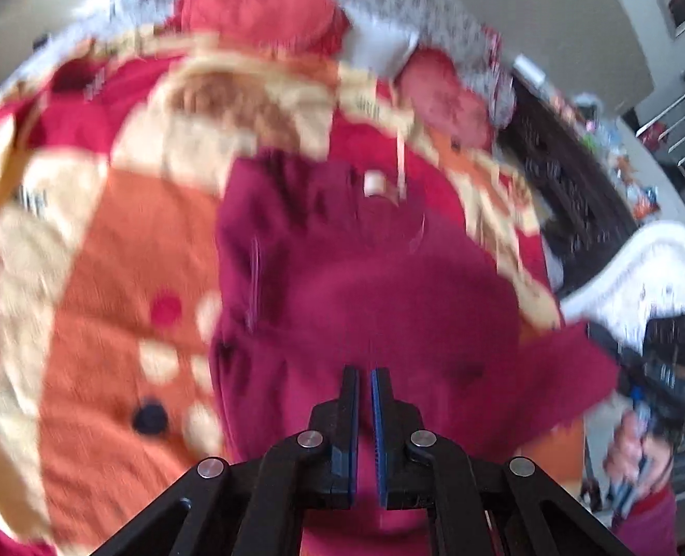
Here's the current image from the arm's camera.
- How far off is the point at (142, 501) from the point at (301, 322)? Report lengths in inches.
- approx. 7.4 in
- What's the distance to the point at (301, 322) from the camera position? Report lengths in inches.
- approx. 9.8 in
- depth of the point at (280, 239)
Report lengths in inches.
- approx. 10.0 in
- Range to the point at (548, 470)? Report lengths in inches.
- approx. 14.4 in
